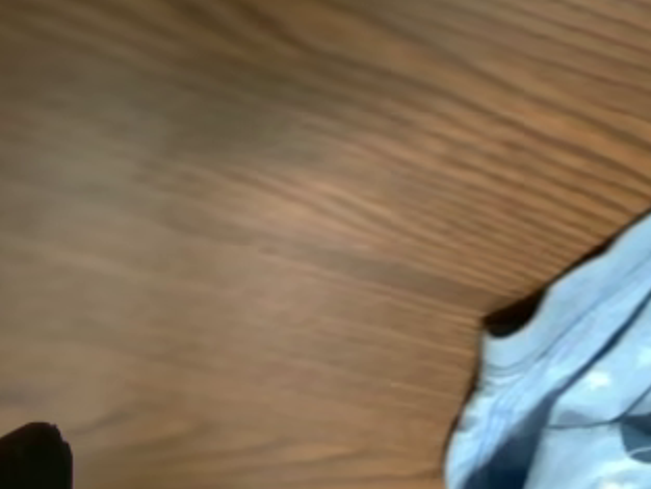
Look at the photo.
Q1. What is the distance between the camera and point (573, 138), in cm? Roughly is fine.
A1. 19 cm, roughly.

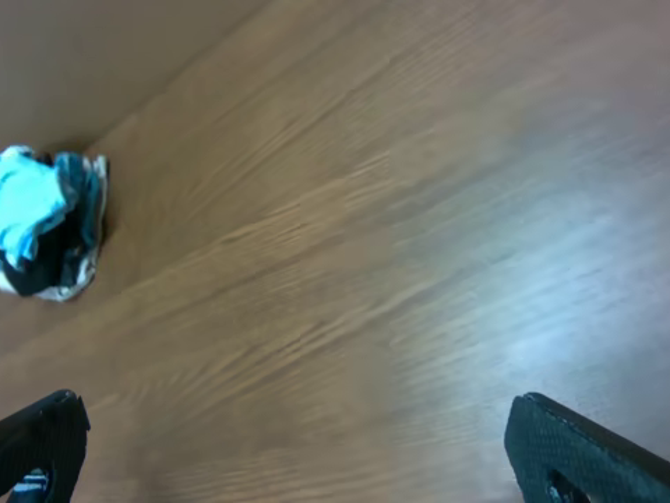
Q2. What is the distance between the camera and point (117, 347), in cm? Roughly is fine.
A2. 69 cm, roughly.

